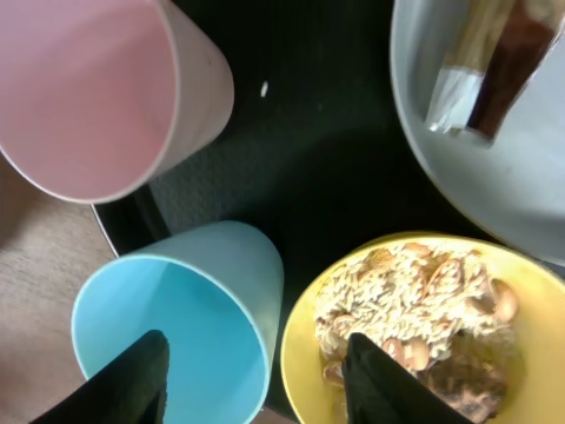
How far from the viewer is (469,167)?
17.6 centimetres

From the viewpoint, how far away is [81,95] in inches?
5.74

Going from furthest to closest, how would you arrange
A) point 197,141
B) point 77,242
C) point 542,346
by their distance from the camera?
1. point 77,242
2. point 542,346
3. point 197,141

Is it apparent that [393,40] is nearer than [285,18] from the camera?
Yes

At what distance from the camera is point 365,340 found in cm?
8.7

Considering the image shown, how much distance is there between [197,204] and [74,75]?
9.0 cm

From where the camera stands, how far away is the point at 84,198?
0.407 feet

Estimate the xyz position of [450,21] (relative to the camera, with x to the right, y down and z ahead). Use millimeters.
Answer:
(68, -77, 159)

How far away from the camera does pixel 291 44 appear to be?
0.180 m

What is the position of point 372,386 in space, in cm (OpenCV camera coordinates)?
(1.7, 3.4, 7.5)

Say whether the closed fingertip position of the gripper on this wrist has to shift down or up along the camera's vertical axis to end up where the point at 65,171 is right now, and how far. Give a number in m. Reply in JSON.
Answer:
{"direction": "up", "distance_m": 0.049}

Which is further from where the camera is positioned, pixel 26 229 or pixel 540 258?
pixel 26 229

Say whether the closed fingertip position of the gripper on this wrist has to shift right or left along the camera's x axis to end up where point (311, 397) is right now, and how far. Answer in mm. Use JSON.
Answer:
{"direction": "right", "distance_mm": 21}

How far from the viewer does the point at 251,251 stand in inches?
6.63

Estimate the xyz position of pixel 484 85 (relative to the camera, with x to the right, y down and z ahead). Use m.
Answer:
(0.074, -0.047, 0.146)

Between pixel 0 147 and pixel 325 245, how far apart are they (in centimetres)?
14.8

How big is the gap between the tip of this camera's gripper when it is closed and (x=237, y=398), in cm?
7.0

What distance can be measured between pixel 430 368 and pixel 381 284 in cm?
4.5

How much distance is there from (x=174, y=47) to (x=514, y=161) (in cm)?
15.0

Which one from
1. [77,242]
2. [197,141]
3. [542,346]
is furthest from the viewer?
[77,242]

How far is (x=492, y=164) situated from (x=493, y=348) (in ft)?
0.281

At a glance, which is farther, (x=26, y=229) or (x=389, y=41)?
(x=26, y=229)

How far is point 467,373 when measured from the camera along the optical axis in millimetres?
178

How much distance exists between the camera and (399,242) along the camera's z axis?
151 mm

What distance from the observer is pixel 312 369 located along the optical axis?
0.189 metres

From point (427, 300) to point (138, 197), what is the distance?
162 mm

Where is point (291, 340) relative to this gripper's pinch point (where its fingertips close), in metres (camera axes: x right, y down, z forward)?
(0.011, 0.023, 0.076)
